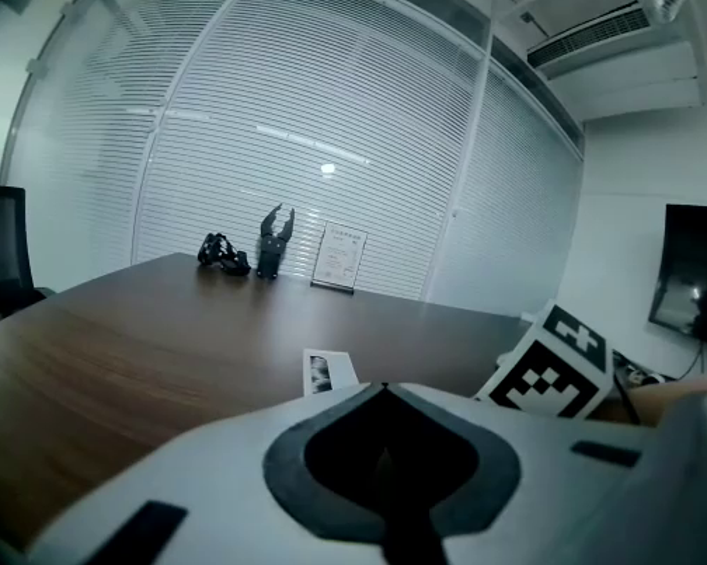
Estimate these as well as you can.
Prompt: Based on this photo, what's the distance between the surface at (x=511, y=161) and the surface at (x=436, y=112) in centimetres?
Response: About 54.8 cm.

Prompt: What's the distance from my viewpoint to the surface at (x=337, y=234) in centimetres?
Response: About 75.7 cm.

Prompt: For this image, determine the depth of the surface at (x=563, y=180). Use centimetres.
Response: About 102.3 cm.

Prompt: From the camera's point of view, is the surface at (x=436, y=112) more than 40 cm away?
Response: Yes.

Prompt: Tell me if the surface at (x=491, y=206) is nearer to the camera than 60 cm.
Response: No.

